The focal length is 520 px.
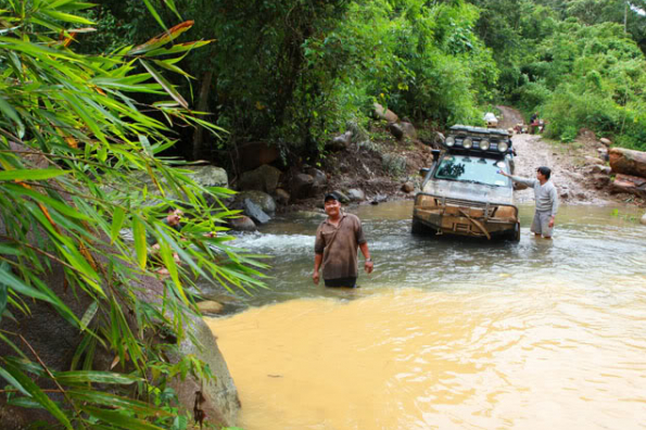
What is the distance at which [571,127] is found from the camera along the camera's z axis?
927 inches

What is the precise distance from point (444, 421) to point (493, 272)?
5067 mm

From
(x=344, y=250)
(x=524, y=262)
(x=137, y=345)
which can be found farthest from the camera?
(x=524, y=262)

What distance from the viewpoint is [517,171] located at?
19688mm

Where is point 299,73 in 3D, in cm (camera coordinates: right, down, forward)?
(-55, -331, 1218)

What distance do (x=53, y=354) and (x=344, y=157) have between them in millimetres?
15323

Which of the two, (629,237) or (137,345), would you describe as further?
(629,237)

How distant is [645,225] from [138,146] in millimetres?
13059

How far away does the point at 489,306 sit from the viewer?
6.45 meters

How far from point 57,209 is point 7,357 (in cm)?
68

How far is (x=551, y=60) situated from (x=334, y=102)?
112ft

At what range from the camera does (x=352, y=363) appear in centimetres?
472

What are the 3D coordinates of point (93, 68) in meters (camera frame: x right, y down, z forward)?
(-0.92, -0.59, 2.12)

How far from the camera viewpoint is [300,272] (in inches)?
331

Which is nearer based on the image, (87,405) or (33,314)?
(87,405)

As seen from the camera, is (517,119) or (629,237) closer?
(629,237)

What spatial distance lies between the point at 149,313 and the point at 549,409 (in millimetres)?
2776

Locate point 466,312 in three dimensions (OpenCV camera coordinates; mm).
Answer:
(1718, 1161, 6254)

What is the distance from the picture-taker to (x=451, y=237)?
10.9 meters

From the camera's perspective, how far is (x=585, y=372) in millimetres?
4280

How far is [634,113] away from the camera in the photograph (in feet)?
66.5

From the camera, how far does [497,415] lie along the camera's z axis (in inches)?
142

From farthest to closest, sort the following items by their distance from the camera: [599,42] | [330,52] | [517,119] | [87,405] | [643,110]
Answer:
[517,119] → [599,42] → [643,110] → [330,52] → [87,405]
